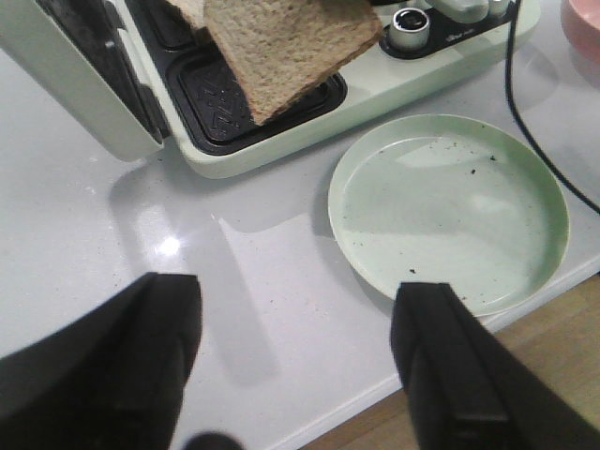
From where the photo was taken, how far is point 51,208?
1.343 feet

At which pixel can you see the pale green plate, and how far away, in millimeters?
(450, 207), 381 millimeters

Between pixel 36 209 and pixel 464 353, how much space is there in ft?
1.375

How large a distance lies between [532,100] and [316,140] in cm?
21.3

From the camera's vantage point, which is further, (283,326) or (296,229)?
(296,229)

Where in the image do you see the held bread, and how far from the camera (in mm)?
[282,48], 320 mm

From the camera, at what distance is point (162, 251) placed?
0.381 meters

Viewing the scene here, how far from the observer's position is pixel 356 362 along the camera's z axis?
0.328 metres

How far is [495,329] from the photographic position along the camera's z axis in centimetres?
33.3

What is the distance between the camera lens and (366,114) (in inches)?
15.63

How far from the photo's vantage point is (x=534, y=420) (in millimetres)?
69

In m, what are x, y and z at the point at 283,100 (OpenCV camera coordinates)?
(-0.012, -0.073, 0.325)

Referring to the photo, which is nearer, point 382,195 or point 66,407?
point 66,407

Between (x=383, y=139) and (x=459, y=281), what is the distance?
14.1 centimetres

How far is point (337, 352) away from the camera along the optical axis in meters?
0.333

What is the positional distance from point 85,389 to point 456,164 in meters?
0.376

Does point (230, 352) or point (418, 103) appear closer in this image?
point (230, 352)

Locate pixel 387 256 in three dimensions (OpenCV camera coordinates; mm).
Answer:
(69, 41, 363)

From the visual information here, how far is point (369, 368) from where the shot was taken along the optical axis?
1.069 ft
